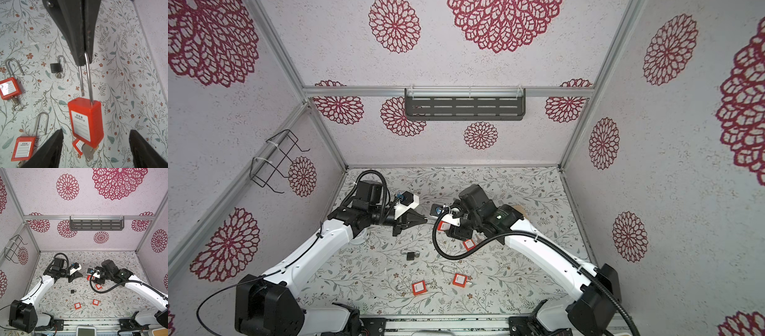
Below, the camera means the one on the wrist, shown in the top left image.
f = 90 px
**Question:** The gripper should point straight at the red padlock near (87, 120). How far must it move in each in-plane direction in mm? A rough figure will do. Write numbers in words.
**Answer:** Nine millimetres left; eight millimetres up.

